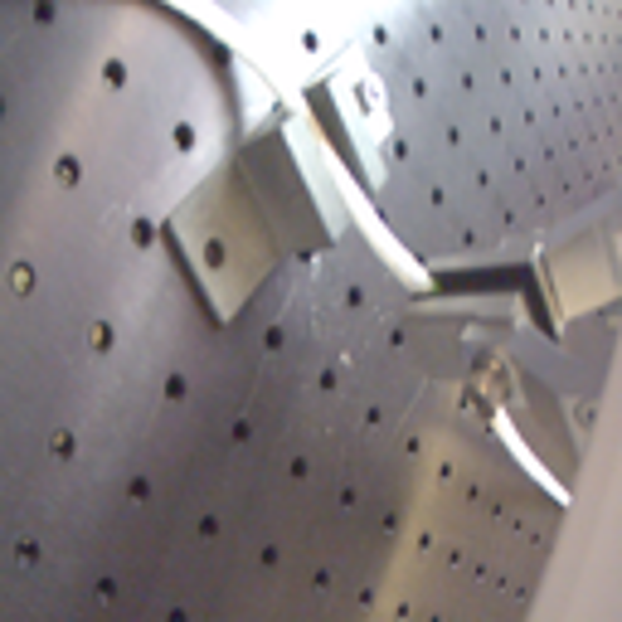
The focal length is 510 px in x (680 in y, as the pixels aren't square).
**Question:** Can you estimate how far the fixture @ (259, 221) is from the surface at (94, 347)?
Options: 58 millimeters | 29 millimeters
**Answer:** 58 millimeters

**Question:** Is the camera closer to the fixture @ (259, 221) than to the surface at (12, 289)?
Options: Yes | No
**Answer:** No

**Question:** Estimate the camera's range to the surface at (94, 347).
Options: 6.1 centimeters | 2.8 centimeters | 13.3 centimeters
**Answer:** 13.3 centimeters

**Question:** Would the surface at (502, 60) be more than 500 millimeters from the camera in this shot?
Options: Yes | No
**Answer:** No

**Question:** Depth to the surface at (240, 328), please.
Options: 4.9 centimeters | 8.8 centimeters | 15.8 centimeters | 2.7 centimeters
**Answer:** 15.8 centimeters

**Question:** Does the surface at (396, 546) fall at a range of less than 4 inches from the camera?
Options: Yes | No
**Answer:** No

